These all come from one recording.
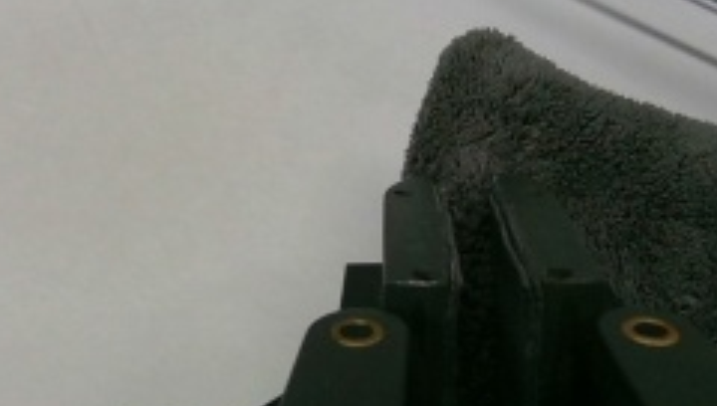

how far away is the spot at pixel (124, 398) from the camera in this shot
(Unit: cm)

About 15.7 centimeters.

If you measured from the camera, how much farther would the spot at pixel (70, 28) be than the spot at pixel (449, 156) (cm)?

About 12.9 centimeters.

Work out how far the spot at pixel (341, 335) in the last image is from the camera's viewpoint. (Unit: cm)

About 7.0 centimeters.

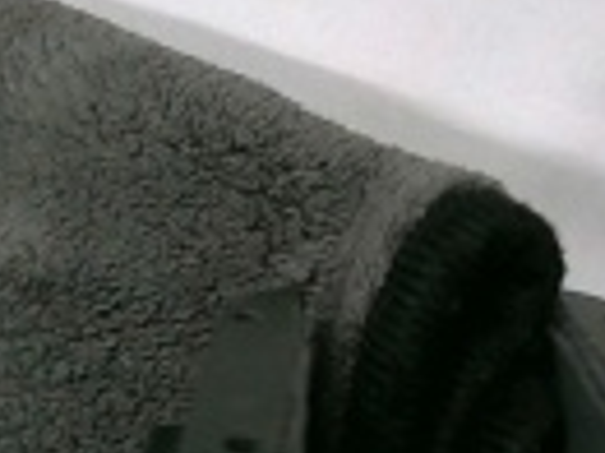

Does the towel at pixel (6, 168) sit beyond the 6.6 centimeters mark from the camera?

Yes.

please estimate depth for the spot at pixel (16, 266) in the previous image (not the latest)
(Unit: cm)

About 18.1 centimeters.

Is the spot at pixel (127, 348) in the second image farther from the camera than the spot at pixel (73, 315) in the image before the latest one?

No.

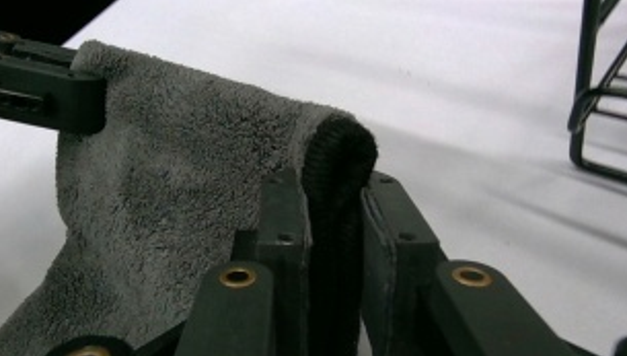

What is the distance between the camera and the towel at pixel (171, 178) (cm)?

About 15.6 centimeters.

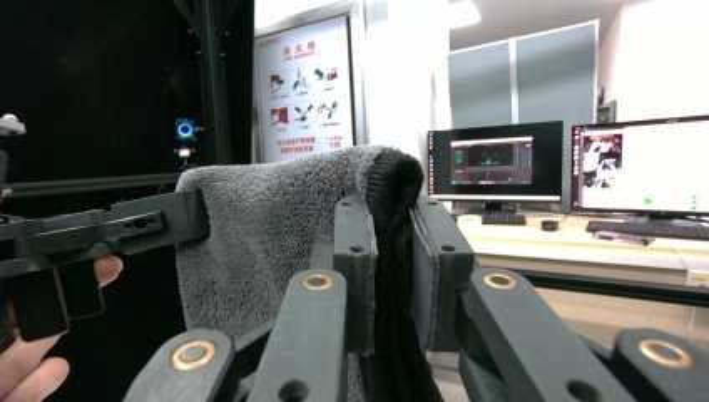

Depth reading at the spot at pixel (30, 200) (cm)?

About 109.3 centimeters.

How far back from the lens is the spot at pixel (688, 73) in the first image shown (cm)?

About 18.2 centimeters.

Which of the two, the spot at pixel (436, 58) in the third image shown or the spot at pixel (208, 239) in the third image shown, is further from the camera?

The spot at pixel (436, 58) in the third image shown.

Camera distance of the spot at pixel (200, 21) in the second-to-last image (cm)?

About 38.1 centimeters.

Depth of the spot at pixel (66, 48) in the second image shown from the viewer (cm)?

About 13.9 centimeters.

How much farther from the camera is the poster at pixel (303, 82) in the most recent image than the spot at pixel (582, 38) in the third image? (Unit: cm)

148.8 centimeters.

